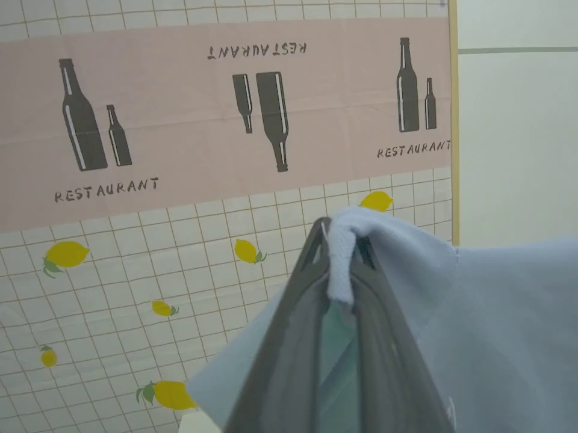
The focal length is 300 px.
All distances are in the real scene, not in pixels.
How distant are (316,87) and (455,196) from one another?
0.40 meters

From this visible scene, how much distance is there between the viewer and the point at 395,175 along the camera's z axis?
1.969 ft

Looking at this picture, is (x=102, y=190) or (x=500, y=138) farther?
(x=500, y=138)

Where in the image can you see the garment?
(543, 325)

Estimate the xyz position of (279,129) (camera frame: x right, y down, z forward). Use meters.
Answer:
(-0.017, -0.164, 0.550)

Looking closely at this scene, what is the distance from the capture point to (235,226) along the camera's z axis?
1.929 ft

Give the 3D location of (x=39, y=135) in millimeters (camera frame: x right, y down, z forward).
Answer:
(-404, -132, 508)

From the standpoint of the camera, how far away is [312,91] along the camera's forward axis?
21.18 inches

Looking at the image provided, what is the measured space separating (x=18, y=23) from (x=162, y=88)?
223 millimetres

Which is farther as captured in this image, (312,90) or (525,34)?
(525,34)

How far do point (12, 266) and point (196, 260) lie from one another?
310 millimetres

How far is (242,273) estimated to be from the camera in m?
0.61

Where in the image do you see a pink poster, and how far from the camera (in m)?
(194, 114), 0.527 m

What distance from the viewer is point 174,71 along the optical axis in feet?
1.66

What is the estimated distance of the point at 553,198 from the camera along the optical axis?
86.3cm

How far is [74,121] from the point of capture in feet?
1.67

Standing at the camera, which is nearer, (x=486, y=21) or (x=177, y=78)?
(x=177, y=78)

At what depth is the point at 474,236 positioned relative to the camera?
858 millimetres

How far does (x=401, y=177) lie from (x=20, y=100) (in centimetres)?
68.2
